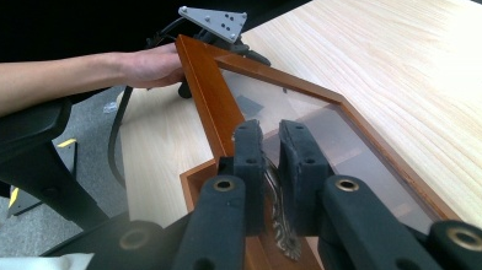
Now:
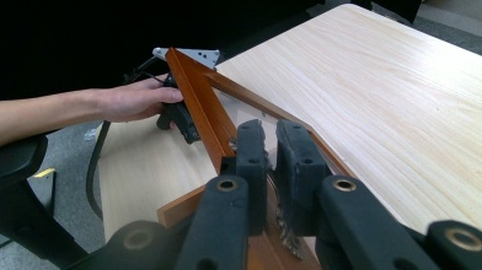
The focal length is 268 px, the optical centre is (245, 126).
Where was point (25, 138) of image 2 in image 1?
[49, 100]
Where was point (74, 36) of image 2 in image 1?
[94, 3]
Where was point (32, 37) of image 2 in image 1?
[53, 4]
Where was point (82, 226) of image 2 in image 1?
[103, 195]
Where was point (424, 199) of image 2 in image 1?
[464, 176]
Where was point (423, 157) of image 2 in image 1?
[464, 133]
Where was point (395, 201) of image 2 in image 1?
[430, 177]
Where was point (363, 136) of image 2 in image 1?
[396, 109]
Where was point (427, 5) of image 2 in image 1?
out of view
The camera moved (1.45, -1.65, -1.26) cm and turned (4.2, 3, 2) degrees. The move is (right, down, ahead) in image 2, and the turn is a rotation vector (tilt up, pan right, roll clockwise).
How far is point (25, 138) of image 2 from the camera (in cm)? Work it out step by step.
Match in image 1: (49, 100)
Lens distortion: small
With the camera's turn undone = (49, 100) rotated by (-4.2, -3, -2) degrees = (27, 126)
Shift in y = 126 − 138 = -12 px
Pixels from centre = 126 − 126 = 0 px
Depth = (focal length × move down − pixels from centre × move ahead) / shift = (268 × (-1.65) − 0 × (-1.26)) / (-12) = (-442.2 − 0) / (-12) = -442.2 / (-12) = 36.9 cm
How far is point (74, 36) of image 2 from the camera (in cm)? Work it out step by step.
Match in image 1: (94, 3)
Lens distortion: small
With the camera's turn undone = (94, 3) rotated by (-4.2, -3, -2) degrees = (76, 28)
Shift in y = 28 − 36 = -8 px, too small to triangulate
Depth ≈ 73.2 cm
